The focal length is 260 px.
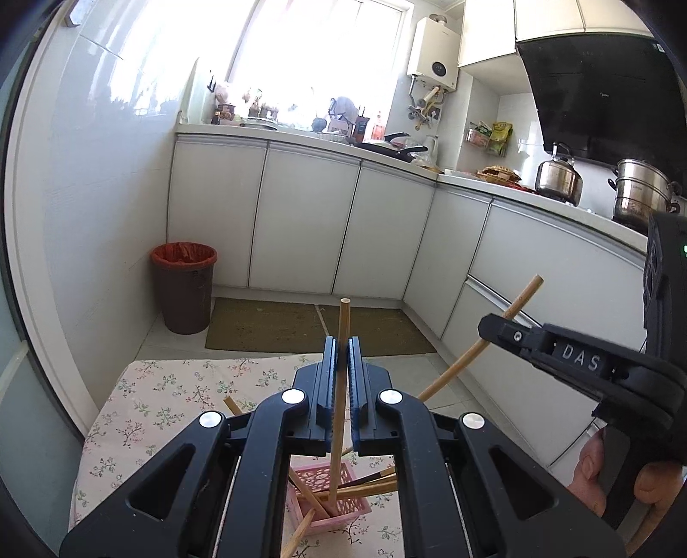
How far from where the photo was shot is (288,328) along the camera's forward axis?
109.3 cm

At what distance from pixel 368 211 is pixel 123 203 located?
3.171 ft

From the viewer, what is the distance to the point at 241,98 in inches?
48.19

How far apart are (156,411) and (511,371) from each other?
95.7 cm

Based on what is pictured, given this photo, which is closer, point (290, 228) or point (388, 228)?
point (290, 228)

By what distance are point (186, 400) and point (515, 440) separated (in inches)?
37.46

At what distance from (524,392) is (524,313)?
0.259m

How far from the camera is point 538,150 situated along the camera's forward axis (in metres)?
1.069

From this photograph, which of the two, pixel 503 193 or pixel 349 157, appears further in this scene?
pixel 349 157

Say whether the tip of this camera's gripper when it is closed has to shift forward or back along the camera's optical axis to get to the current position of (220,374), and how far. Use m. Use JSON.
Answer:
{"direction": "forward", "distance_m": 0.312}

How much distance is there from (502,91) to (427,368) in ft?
5.851

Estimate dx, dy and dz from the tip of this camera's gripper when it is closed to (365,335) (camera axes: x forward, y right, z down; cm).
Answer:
(104.2, 9.7, 21.3)

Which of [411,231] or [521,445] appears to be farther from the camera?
[411,231]

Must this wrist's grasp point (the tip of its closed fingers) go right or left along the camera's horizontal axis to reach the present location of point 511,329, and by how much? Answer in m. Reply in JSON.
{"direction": "right", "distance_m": 0.101}

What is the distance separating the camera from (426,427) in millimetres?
60

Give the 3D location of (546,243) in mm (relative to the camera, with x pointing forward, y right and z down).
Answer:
(631, 620, -115)

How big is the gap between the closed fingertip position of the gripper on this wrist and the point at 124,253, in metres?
0.809

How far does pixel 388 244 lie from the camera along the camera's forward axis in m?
1.252

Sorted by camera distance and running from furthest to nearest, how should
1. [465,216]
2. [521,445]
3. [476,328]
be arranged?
1. [465,216]
2. [476,328]
3. [521,445]

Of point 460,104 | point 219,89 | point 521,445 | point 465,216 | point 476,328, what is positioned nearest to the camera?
point 521,445

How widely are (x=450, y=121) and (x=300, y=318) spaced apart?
154.5 centimetres

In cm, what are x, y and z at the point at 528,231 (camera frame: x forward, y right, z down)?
(70.1, 59.9, -15.9)

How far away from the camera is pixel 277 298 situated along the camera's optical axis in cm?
124.2

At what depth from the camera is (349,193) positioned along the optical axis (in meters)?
1.100

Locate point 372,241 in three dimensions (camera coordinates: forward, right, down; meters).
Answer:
(1.225, 0.131, -0.183)

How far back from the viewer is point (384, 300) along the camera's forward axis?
140.8 cm

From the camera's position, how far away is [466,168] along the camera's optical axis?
141.1cm
